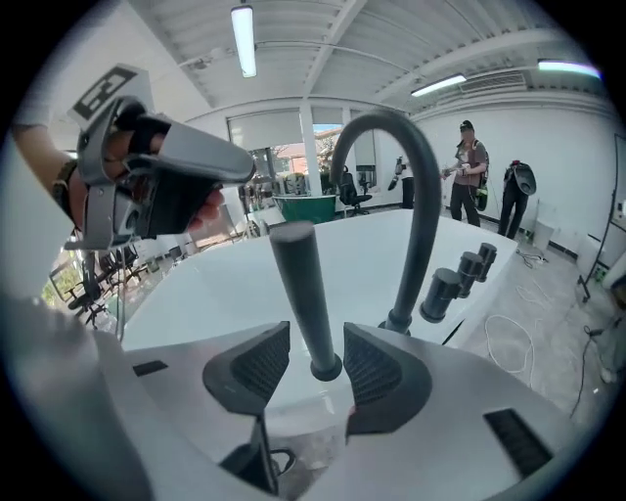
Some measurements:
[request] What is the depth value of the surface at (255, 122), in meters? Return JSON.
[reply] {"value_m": 2.32}
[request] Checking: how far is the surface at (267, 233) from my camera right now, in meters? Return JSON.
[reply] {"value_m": 2.13}
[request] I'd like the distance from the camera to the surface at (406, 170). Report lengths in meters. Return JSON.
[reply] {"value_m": 2.81}
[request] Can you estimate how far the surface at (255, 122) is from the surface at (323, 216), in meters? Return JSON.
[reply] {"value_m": 2.45}
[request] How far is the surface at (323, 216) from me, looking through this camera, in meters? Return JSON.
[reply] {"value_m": 2.80}
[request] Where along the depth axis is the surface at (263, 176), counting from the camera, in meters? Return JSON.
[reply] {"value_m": 2.88}
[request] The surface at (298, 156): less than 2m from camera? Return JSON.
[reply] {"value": false}
